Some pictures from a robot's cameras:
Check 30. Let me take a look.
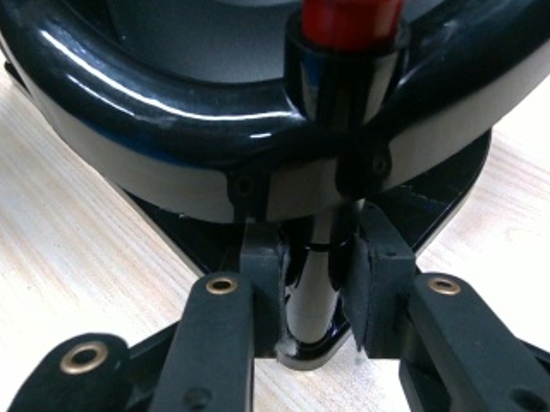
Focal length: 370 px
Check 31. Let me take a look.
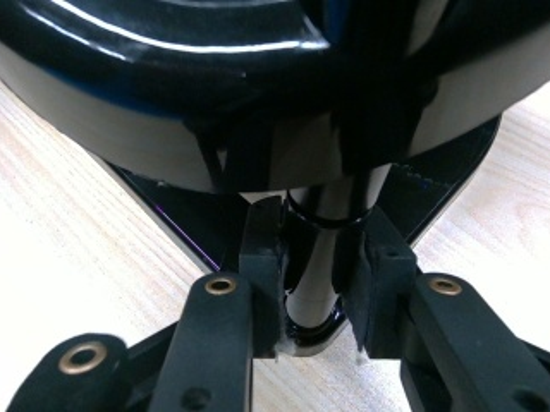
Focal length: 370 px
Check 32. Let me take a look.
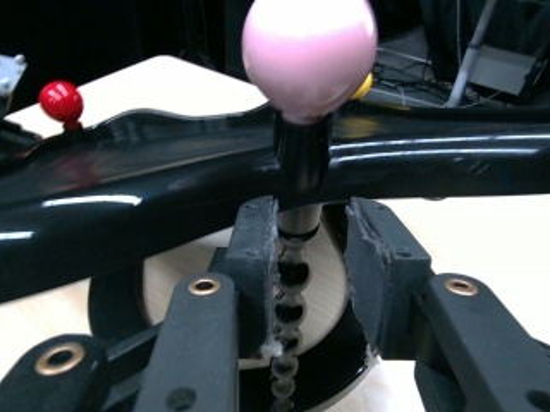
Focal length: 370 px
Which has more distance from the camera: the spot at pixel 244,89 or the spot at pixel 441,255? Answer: the spot at pixel 244,89
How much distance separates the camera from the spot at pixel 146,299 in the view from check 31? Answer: around 135 mm
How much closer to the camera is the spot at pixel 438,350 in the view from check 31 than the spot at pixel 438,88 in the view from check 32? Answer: 1930 mm
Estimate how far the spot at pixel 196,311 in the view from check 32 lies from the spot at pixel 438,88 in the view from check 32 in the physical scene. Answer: around 2218 mm
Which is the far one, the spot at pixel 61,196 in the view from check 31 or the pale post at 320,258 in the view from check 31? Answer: the spot at pixel 61,196 in the view from check 31
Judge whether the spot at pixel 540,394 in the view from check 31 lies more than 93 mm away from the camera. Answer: no
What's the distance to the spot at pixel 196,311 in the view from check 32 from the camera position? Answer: around 65 mm
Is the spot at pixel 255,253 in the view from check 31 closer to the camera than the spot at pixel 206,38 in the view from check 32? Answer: yes
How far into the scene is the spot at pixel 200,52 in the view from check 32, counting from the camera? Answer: around 1557 mm
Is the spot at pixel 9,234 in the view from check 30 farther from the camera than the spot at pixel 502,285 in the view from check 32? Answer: no
